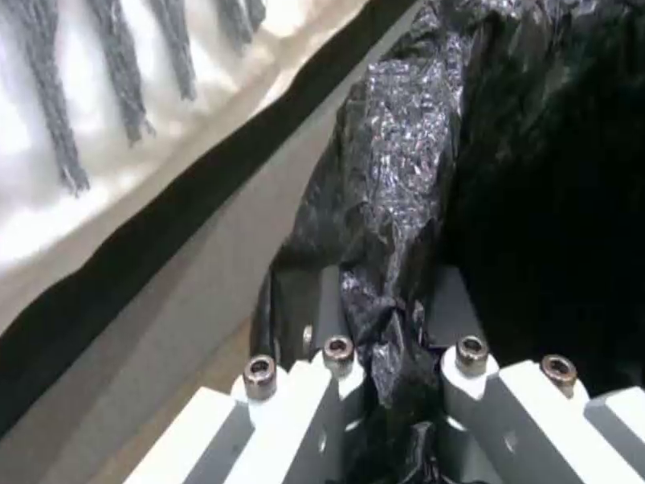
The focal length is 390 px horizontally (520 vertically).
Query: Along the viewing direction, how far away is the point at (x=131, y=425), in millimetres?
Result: Somewhere near 501 millimetres.
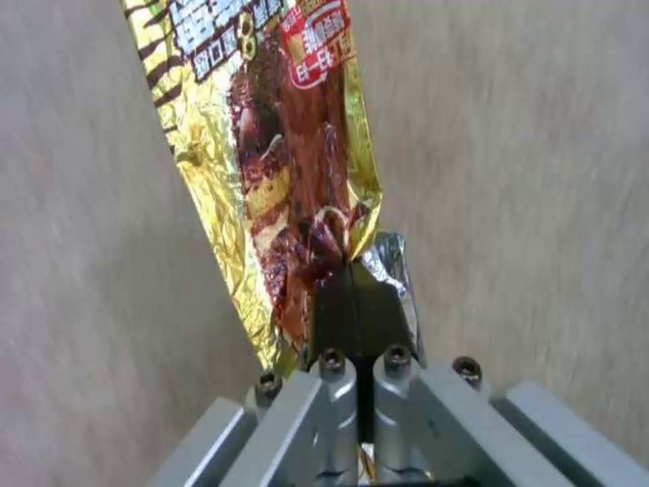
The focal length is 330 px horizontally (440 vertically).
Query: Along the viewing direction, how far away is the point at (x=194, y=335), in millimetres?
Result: Somewhere near 168 millimetres.
